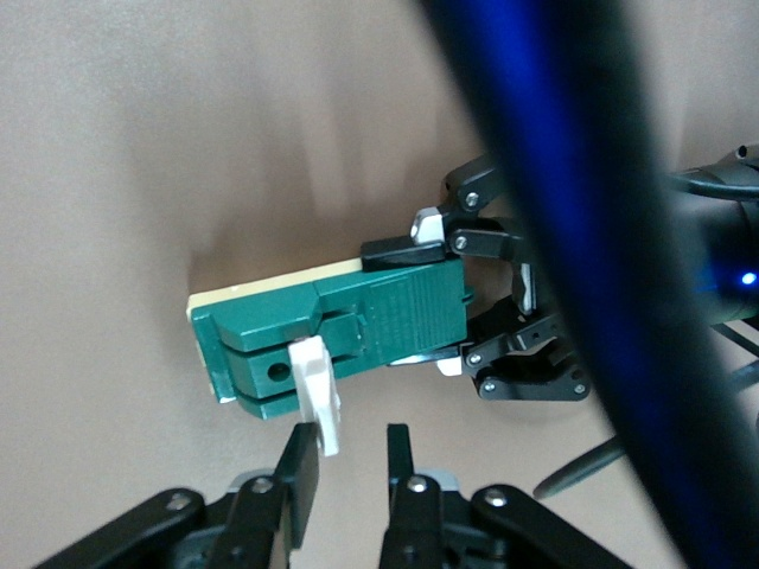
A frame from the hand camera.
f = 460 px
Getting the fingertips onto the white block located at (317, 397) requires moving 12 millimeters left, 20 millimeters up and 3 millimeters forward.
